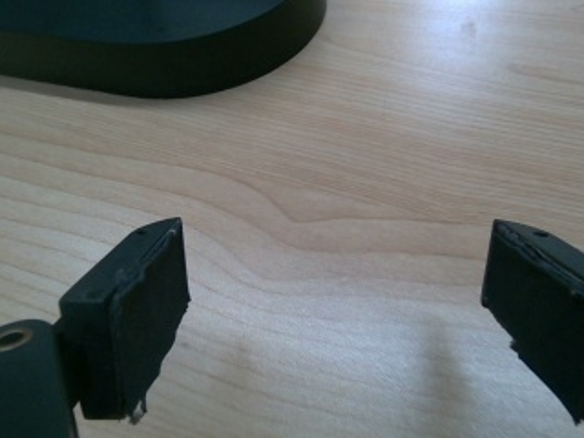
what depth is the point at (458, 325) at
12.4 cm

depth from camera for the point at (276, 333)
12.7 cm

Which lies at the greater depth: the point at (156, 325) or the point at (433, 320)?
the point at (433, 320)

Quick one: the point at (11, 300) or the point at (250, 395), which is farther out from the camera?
the point at (11, 300)

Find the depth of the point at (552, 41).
19.0 cm

